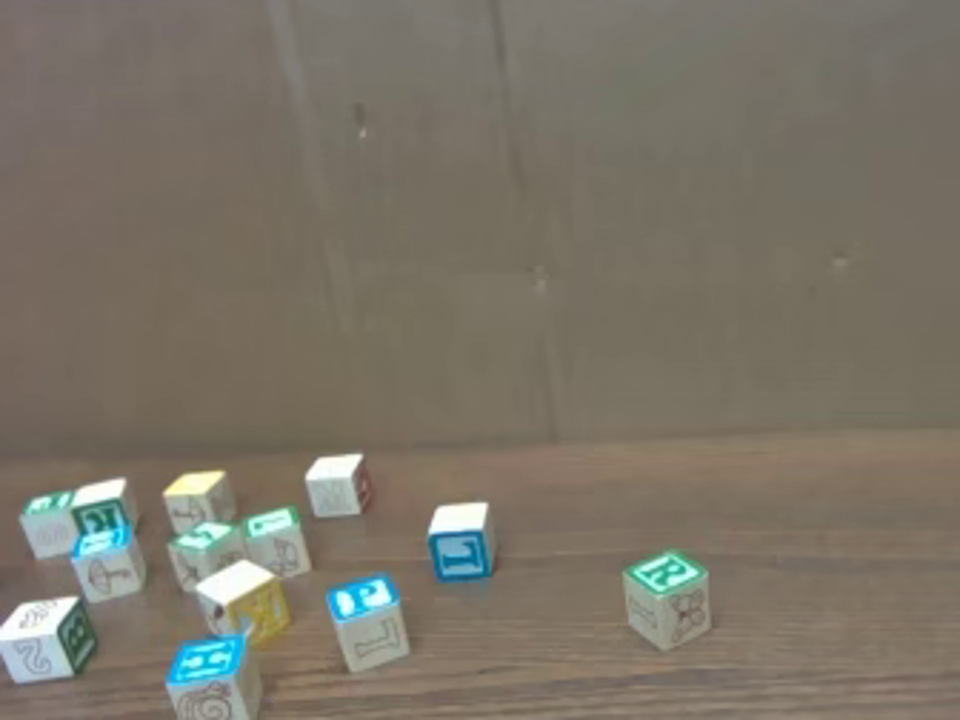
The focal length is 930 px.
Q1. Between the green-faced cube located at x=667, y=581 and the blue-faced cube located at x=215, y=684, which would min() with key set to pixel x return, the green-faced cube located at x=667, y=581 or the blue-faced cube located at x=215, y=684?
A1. the blue-faced cube

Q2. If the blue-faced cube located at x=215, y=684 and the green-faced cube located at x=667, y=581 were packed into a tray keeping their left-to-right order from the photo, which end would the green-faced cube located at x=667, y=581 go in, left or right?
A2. right

